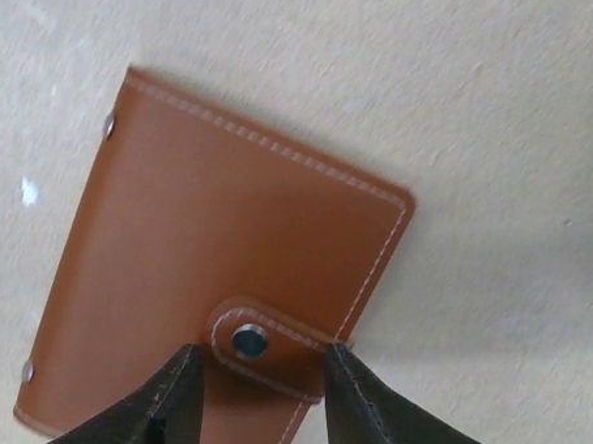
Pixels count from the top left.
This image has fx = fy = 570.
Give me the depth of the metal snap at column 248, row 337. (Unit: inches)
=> 6.0 in
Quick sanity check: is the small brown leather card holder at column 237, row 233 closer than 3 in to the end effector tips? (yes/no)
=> yes
